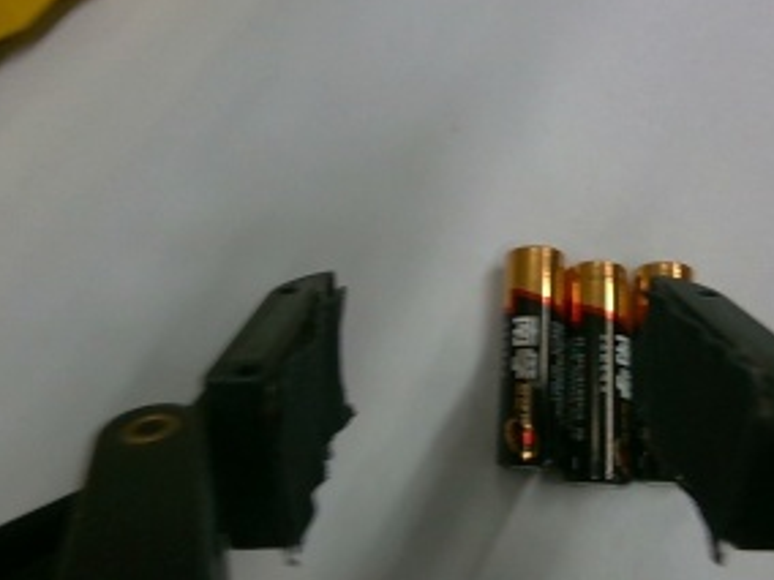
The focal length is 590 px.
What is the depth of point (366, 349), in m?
0.14
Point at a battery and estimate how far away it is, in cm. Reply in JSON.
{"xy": [535, 268], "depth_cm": 13.6}
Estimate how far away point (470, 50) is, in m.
0.17
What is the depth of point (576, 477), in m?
0.12
